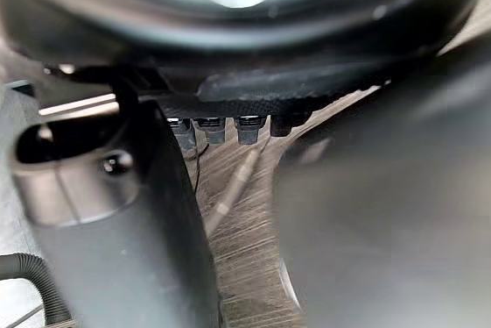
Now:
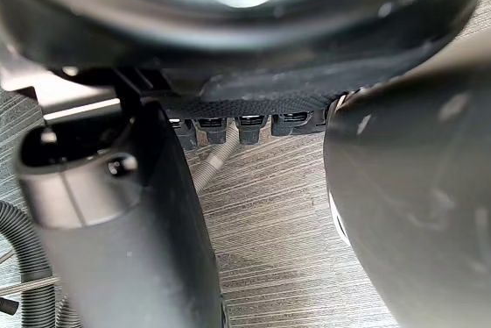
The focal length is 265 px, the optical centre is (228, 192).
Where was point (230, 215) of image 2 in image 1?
[245, 258]
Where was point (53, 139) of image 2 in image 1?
on the gripper
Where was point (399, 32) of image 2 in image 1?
on the gripper
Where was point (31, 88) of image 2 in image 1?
on the gripper
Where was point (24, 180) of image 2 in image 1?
on the gripper
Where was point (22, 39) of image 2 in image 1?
on the gripper
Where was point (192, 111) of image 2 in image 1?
on the gripper
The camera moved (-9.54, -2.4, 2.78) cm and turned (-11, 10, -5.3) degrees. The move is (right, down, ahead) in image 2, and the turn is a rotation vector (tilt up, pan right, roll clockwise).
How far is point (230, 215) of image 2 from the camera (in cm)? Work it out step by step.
In image 1: (245, 258)
Lens distortion: small
Without the rotation = (245, 258) rotated by (11, -10, 5.3) degrees = (195, 205)
Shift in x = 195 − 230 = -35 px
Pixels from centre = 195 − 228 = -33 px
Depth = (focal length × move right − pixels from centre × move ahead) ÷ shift = (265 × (-9.54) − (-33) × 2.78) ÷ (-35) = (-2528.1 − (-91.74)) ÷ (-35) = -2436.36 ÷ (-35) = 69.6 cm
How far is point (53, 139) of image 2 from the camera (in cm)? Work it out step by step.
In image 1: it moves with the camera, so can't triangulate
Estimated depth ≈ 5.5 cm
